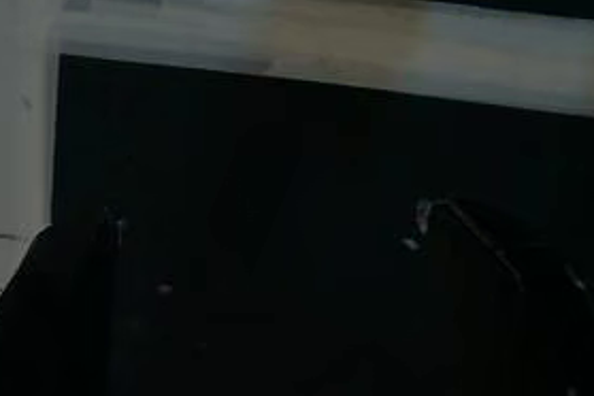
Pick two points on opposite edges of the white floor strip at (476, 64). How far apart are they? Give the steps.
Actual span ≈ 7.0 cm
Edge pixels: (472, 101), (483, 8)
Span in pixels = √((483 − 472)² + (101 − 8)²) = 94 px
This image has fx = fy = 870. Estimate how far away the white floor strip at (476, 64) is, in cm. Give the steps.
Distance = focal length × actual span / span in pixels = 870 × 7.0 / 94 = 64.8 cm
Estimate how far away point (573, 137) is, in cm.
64.2
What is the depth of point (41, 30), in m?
0.67
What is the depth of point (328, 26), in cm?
63.3
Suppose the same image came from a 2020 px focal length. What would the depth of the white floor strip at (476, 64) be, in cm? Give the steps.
Distance = focal length × actual span / span in pixels = 2020 × 7.0 / 94 = 150.4 cm
